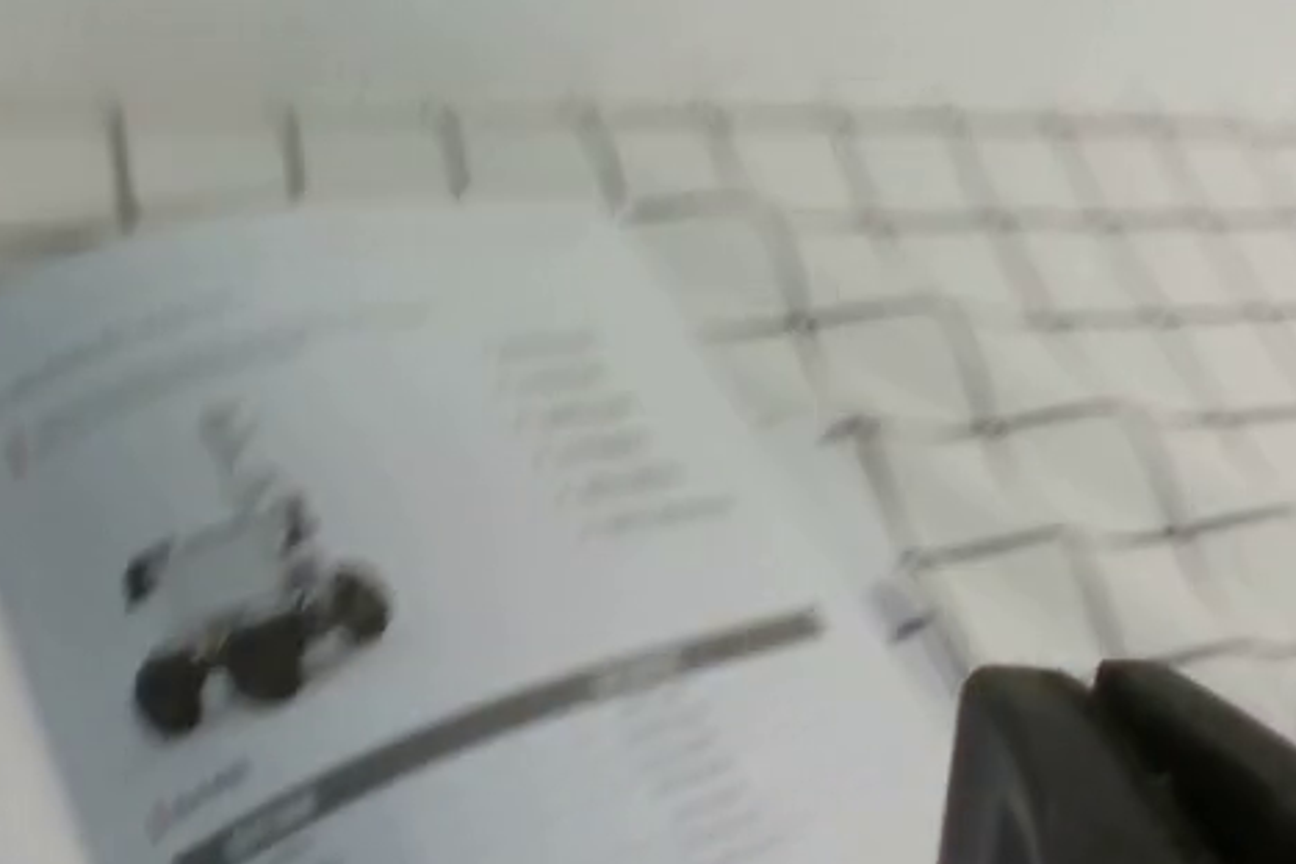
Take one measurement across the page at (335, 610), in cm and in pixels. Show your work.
True size ≈ 21.6 cm
Edges: (6, 610), (848, 610)
Size in the image = 848 - 6 = 842 px
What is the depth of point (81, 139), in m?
0.478
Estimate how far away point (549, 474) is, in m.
0.432
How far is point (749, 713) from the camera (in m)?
0.405
